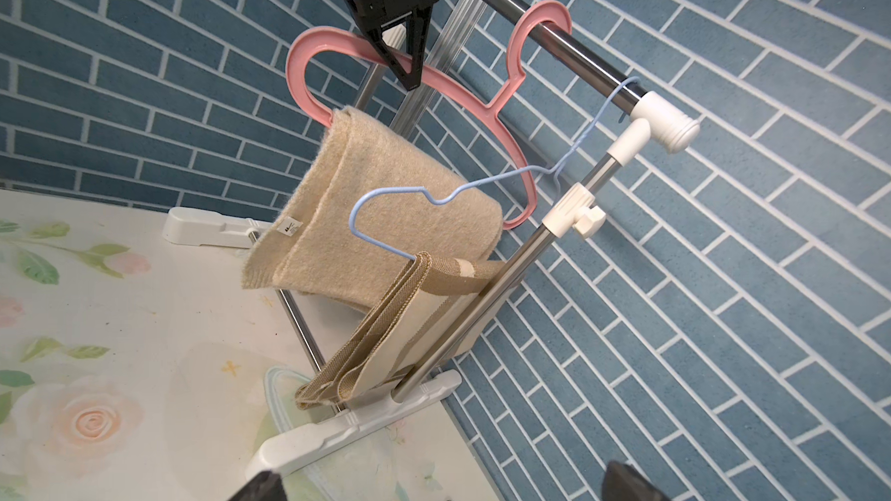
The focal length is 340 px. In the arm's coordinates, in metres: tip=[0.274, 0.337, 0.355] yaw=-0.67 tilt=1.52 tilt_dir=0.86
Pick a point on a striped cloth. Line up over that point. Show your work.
Striped cloth: at (393, 331)
Going straight down, the gripper lands: below the picture
Offset right in the picture ≈ 0.031 m
Offset up in the picture ≈ 0.209 m
Picture right, in the arm's axes = (cos(yaw), sin(yaw)) = (cos(-0.67), sin(-0.67)) = (0.784, -0.621)
Picture up, in the arm's axes = (-sin(yaw), cos(yaw)) = (0.621, 0.784)
Move = offset right * picture right + offset up * picture up = 0.031 * (0.784, -0.621) + 0.209 * (0.621, 0.784) = (0.154, 0.145) m
New position = tip + move = (0.274, 0.337) + (0.154, 0.145) = (0.428, 0.482) m
Length of the move = sqrt(0.154^2 + 0.145^2) = 0.212 m
Lined up already (within 0.02 m)? 0.212 >= 0.02, so no
